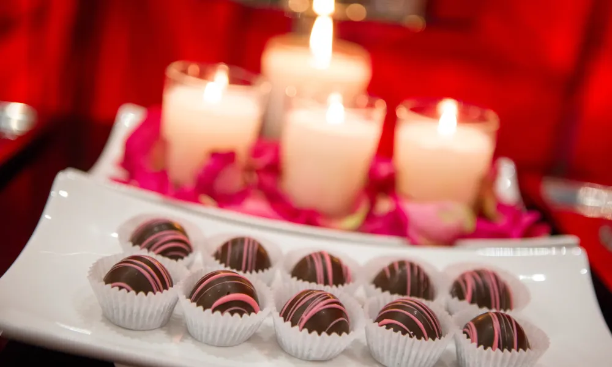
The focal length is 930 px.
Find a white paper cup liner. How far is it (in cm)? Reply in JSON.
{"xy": [133, 301], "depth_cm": 39.2}
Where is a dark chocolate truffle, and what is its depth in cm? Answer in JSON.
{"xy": [226, 293], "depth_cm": 40.6}
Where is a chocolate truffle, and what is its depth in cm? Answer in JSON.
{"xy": [316, 312], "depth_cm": 40.6}
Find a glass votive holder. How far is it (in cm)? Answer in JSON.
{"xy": [209, 115], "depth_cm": 54.0}
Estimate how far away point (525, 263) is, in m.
0.49
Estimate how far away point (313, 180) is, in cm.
54.4
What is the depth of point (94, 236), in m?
0.46
